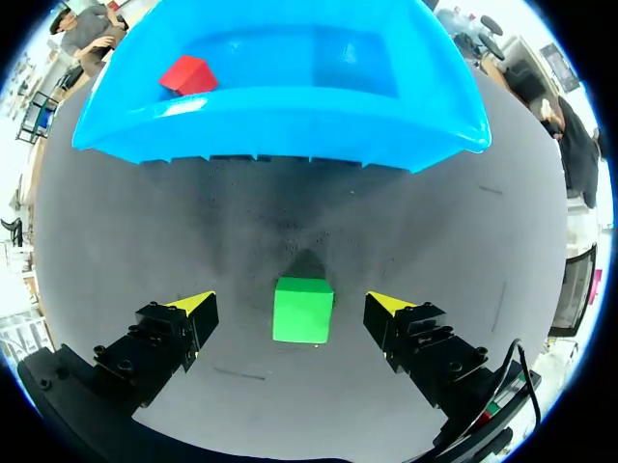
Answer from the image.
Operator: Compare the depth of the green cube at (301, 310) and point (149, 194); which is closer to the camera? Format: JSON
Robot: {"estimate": "green cube at (301, 310)"}
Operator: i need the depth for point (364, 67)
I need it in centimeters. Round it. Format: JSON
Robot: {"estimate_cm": 12}
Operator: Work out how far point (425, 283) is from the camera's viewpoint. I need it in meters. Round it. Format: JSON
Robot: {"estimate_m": 0.12}
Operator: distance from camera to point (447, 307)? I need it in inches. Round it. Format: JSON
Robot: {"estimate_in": 5}
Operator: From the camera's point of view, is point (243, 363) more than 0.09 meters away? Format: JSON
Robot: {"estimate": true}
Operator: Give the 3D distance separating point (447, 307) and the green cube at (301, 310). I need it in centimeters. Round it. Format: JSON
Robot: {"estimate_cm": 12}
